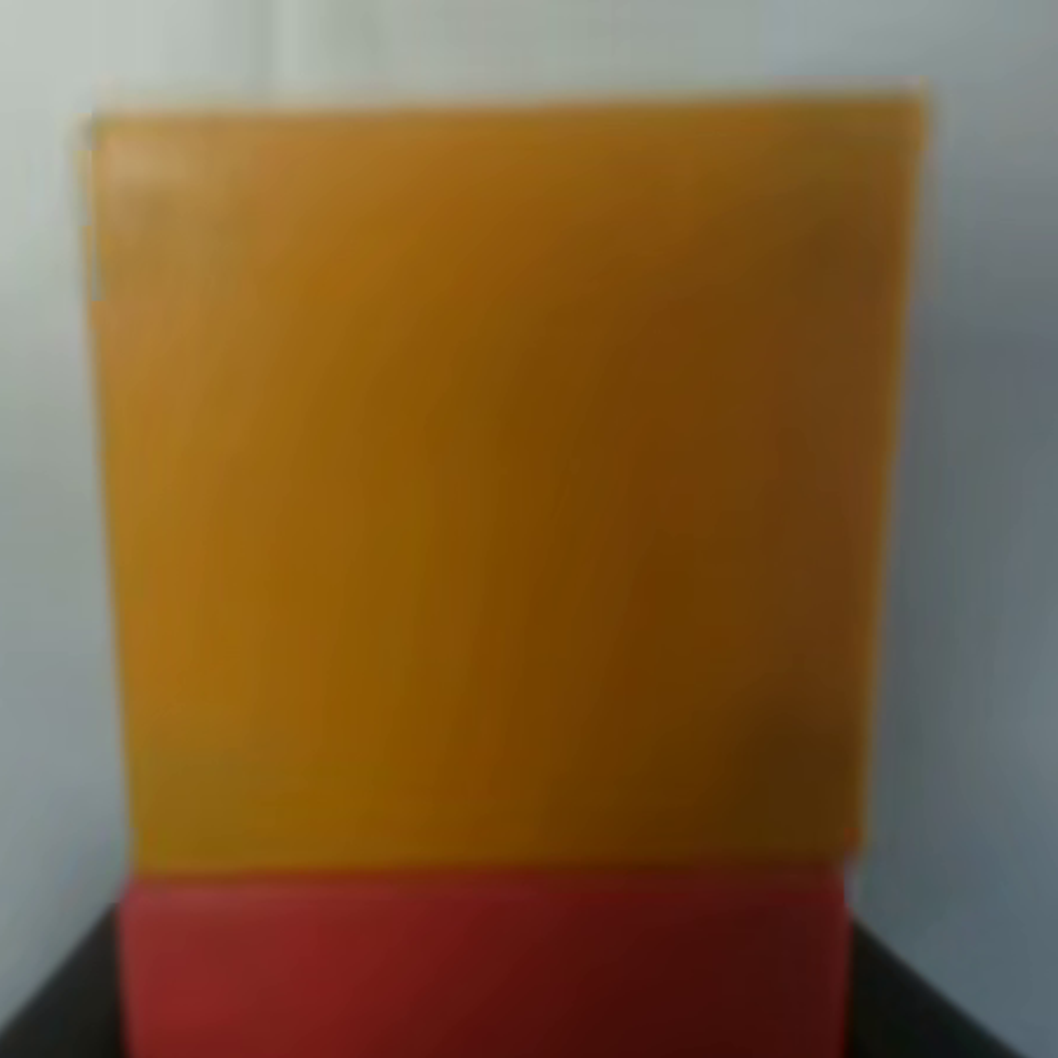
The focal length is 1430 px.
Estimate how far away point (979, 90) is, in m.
0.110
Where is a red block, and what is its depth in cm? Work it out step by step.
Pixel: (487, 986)
Edge pixels: (123, 996), (845, 996)
Size in pixels = 845 - 123 = 722 px
Actual size ≈ 4.7 cm
Distance = focal length × actual size / size in pixels = 1430 × 4.7 / 722 = 9.3 cm
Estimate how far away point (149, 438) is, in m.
0.087
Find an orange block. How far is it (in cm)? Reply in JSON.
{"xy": [497, 471], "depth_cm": 8.8}
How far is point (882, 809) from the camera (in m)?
0.123
